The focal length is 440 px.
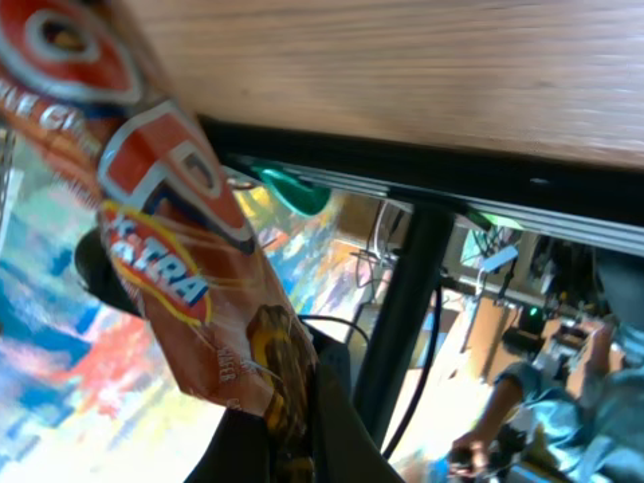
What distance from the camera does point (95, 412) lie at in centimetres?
103.3

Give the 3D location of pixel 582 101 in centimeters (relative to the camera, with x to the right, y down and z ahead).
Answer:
(7.2, -3.9, 12.7)

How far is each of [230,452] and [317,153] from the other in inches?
8.20

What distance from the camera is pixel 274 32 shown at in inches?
5.44

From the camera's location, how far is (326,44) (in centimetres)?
13.7

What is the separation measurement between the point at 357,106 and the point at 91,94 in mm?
130

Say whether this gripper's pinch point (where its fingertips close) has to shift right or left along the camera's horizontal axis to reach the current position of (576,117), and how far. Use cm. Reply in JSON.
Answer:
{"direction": "right", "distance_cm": 8.5}

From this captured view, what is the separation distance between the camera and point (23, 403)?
881 millimetres

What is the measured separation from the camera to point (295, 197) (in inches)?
12.64

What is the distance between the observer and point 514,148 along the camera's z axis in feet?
0.582

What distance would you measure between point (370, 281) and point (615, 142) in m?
1.710

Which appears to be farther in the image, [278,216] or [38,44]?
[278,216]

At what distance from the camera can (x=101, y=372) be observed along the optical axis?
3.354 feet

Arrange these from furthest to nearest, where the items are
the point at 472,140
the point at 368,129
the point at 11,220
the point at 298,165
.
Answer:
the point at 11,220, the point at 298,165, the point at 368,129, the point at 472,140

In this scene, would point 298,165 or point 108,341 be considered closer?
point 298,165

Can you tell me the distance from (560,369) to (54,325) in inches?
56.92

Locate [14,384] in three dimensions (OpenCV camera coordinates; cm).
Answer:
(-65.2, 30.4, 85.7)

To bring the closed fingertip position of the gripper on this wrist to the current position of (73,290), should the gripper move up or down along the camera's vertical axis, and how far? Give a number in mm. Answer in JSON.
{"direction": "down", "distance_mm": 75}

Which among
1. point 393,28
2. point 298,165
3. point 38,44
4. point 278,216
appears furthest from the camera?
point 278,216

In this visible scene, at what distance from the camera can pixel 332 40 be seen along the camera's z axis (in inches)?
5.22

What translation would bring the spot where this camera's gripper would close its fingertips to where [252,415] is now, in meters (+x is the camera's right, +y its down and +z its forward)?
(-0.002, -0.006, -0.023)

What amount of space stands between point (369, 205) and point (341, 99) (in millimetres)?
1467

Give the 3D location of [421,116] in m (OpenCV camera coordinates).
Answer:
(0.038, -0.049, 0.174)

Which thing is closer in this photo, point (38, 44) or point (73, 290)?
point (38, 44)

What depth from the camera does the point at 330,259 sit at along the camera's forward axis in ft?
5.504

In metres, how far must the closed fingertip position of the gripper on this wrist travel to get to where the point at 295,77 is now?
0.126

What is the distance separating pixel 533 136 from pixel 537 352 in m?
1.322
